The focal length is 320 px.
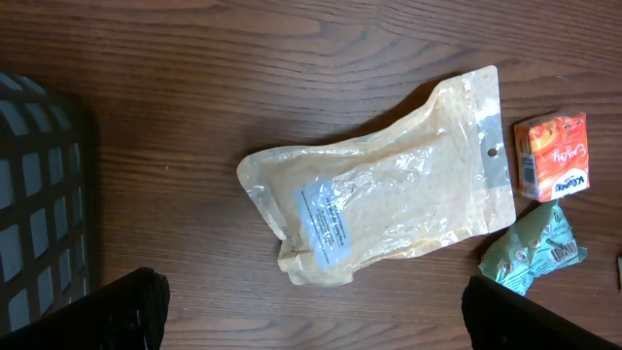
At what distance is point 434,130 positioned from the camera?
265mm

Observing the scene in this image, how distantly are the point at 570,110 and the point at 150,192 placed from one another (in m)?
0.401

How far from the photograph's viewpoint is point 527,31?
281 millimetres

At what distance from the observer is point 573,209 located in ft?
1.087

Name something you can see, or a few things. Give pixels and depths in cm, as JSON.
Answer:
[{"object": "black basket", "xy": [39, 195], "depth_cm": 17.9}]

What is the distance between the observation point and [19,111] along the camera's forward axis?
0.167 metres

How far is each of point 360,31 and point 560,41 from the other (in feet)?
0.621

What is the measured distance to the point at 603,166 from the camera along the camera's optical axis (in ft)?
1.060

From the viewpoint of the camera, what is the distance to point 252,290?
12.17 inches

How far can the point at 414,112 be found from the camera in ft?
0.857

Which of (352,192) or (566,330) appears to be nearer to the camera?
(566,330)

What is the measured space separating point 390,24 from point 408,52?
0.094 ft

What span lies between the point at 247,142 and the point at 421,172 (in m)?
0.151

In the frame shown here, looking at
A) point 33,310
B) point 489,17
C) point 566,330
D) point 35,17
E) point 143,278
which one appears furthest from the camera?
point 489,17

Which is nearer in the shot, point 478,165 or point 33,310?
point 33,310

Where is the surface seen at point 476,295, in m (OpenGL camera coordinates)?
(0.047, -0.034, -0.088)

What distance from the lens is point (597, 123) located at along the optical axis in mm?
311

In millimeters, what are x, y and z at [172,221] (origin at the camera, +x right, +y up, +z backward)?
(-126, -41, -284)
